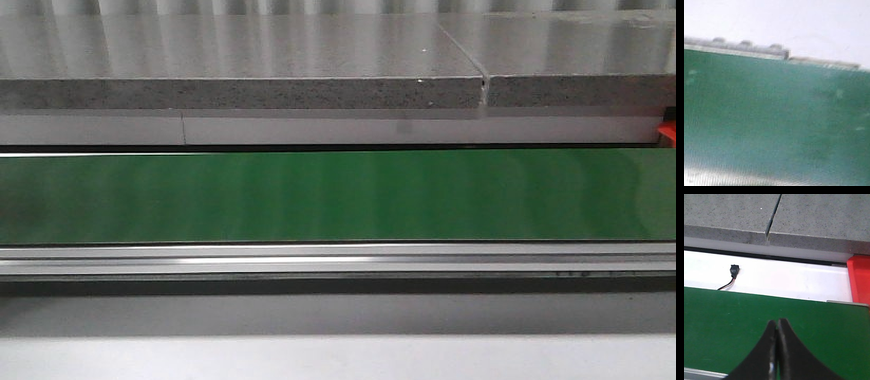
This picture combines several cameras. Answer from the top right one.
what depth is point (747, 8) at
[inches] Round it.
11
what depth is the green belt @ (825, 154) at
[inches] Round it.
8
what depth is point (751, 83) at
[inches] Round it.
8
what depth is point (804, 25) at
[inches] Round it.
11
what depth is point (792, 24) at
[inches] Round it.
11
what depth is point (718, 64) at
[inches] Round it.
8
